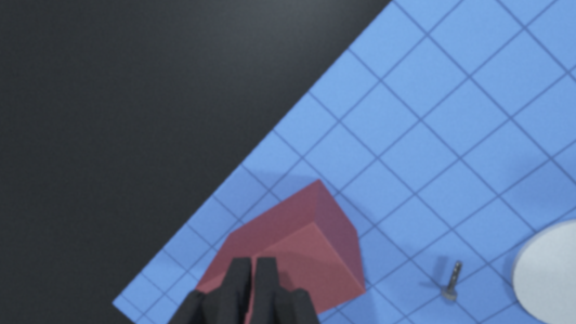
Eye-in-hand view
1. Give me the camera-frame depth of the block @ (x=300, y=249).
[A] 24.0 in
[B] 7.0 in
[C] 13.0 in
B
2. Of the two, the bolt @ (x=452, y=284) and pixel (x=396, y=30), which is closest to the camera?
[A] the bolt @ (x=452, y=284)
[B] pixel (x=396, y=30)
B
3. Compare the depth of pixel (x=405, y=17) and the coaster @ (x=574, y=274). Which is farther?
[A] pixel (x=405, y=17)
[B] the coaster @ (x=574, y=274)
B
